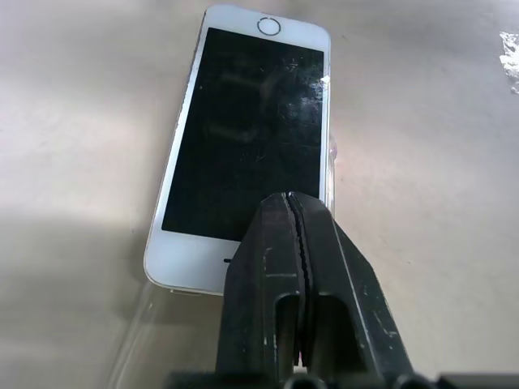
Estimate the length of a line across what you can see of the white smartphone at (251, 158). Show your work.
Physical span ≈ 5.2 cm
Edge pixels: (173, 139), (326, 176)
Span in the image = √((326 − 173)² + (176 − 139)²) = 157 px
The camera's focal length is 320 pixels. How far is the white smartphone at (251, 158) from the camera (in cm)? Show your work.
Depth = focal length × physical span ÷ span in the image = 320 × 5.2 ÷ 157 = 10.6 cm
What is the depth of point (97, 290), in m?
0.091
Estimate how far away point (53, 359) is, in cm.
8.3
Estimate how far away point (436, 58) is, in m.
0.155
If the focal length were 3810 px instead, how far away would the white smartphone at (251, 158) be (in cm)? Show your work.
Depth = focal length × physical span ÷ span in the image = 3810 × 5.2 ÷ 157 = 126.2 cm
